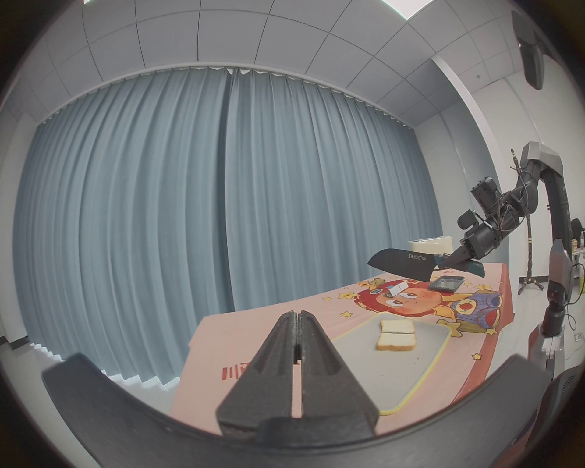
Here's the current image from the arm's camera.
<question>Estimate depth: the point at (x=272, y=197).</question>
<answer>43.9 inches</answer>
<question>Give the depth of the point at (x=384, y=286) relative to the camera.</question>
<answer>22.7 inches</answer>
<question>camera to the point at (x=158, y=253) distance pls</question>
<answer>31.6 inches</answer>
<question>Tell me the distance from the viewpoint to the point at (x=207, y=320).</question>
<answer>17.8 inches</answer>
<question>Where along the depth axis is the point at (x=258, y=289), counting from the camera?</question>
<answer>39.5 inches</answer>
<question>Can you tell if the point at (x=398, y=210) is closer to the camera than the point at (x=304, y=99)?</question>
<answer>nope</answer>
